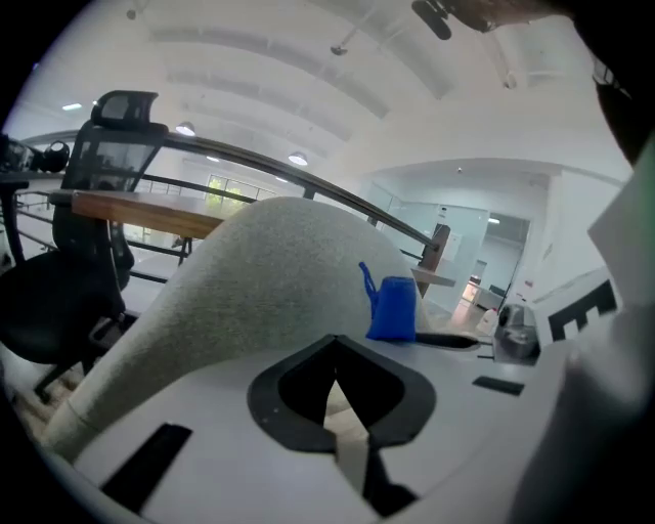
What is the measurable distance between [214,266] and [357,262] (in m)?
0.162

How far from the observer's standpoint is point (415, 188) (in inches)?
137.80

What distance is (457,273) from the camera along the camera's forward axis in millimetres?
2826

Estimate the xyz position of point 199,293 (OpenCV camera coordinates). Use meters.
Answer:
(-0.107, 0.027, 0.103)

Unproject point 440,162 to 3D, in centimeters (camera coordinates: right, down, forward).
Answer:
(152.7, -136.7, 165.9)

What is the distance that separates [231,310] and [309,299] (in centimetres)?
8.4

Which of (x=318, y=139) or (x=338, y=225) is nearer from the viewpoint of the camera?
(x=338, y=225)

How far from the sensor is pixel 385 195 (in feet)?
13.529

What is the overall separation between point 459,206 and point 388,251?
413.9cm

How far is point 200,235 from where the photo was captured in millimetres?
142

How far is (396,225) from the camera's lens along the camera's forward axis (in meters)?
1.168

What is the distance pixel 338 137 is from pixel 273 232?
5.024 m

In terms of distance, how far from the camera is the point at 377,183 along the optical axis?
3859 millimetres

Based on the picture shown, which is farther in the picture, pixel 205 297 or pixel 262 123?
pixel 262 123

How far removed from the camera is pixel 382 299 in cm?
12.6

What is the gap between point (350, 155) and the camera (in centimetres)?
358.0

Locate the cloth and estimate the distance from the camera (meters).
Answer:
(392,307), 0.118 meters

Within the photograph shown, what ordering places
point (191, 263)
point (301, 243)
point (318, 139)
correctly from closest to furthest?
point (191, 263), point (301, 243), point (318, 139)
